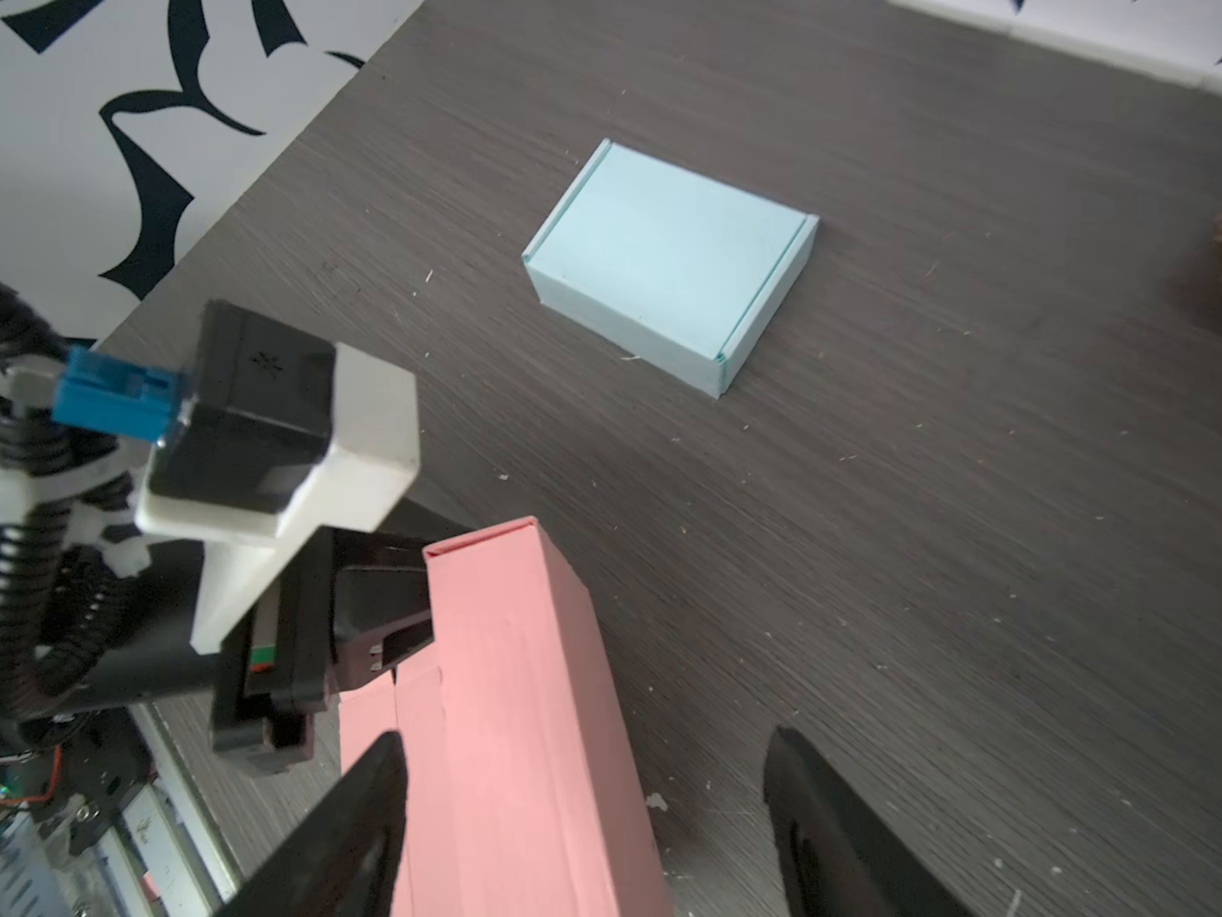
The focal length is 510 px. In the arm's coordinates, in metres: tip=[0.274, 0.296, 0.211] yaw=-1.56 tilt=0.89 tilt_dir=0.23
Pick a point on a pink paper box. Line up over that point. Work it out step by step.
Pink paper box: pixel (528, 835)
Spot straight below the gripper: (681, 710)
Gap right in the picture ≈ -0.030 m
Gap up in the picture ≈ -0.024 m
Picture right, in the arm's axes = (cos(yaw), sin(yaw)) = (cos(-1.56), sin(-1.56)) = (0.011, -1.000)
Picture up, in the arm's axes = (-sin(yaw), cos(yaw)) = (1.000, 0.011)
Move = gap right * picture right + gap up * picture up = -0.030 * (0.011, -1.000) + (-0.024) * (1.000, 0.011) = (-0.024, 0.030) m
New position = tip + move = (0.274, 0.296) + (-0.024, 0.030) = (0.250, 0.326) m
Length of the move = sqrt((-0.024)^2 + 0.030^2) = 0.038 m
Lined up already (within 0.02 m)? 0.038 >= 0.02, so no
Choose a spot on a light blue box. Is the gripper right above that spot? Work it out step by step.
Light blue box: pixel (671, 260)
Spot straight below the gripper: (681, 710)
Gap right in the picture ≈ 0.017 m
Gap up in the picture ≈ 0.236 m
Picture right, in the arm's axes = (cos(yaw), sin(yaw)) = (cos(-1.56), sin(-1.56)) = (0.011, -1.000)
Picture up, in the arm's axes = (-sin(yaw), cos(yaw)) = (1.000, 0.011)
Move = gap right * picture right + gap up * picture up = 0.017 * (0.011, -1.000) + 0.236 * (1.000, 0.011) = (0.236, -0.014) m
New position = tip + move = (0.274, 0.296) + (0.236, -0.014) = (0.510, 0.282) m
Length of the move = sqrt(0.236^2 + (-0.014)^2) = 0.236 m
Lined up (within 0.02 m)? 0.236 >= 0.02, so no
